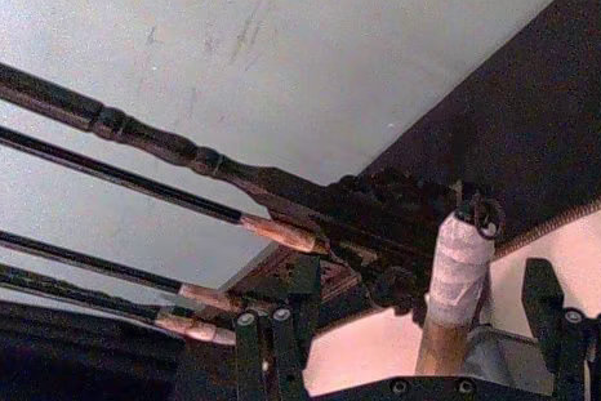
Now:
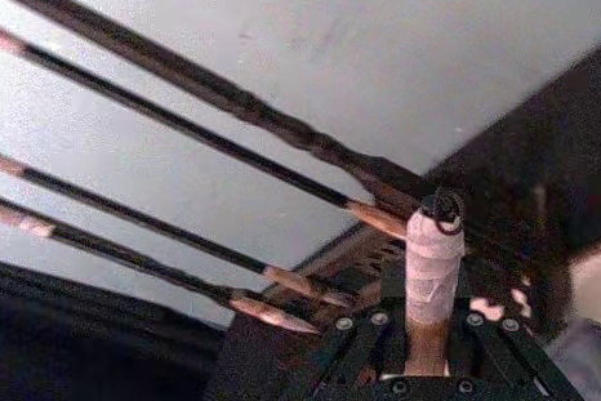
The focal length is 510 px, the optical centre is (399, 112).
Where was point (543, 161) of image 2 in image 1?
[468, 154]
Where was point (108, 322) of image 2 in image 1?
[59, 345]
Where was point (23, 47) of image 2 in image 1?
out of view
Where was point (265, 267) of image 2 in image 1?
[180, 286]
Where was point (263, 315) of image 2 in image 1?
[191, 331]
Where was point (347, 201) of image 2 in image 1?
[241, 217]
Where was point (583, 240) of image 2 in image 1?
[502, 236]
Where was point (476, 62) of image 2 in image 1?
[398, 55]
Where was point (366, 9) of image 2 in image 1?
[276, 7]
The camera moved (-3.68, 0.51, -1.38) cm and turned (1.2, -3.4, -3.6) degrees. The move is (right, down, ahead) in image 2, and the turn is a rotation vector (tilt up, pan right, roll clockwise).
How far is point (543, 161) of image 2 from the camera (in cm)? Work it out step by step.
In image 1: (468, 154)
Lens distortion: small
With the camera's turn undone = (468, 154) rotated by (-1.2, 3.4, 3.6) degrees = (496, 170)
Disparity in x = 496 - 543 = -47 px
Pixels from centre = 496 - 399 = 97 px
Depth = (focal length × move right - pixels from centre × move ahead) / disparity = (510 × (-3.68) - 97 × (-1.38)) / (-47) = (-1876.8 - (-133.86)) / (-47) = -1742.94 / (-47) = 37.1 cm
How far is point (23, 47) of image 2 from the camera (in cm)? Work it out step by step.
In image 1: out of view, so can't triangulate
Depth ≈ 20.4 cm
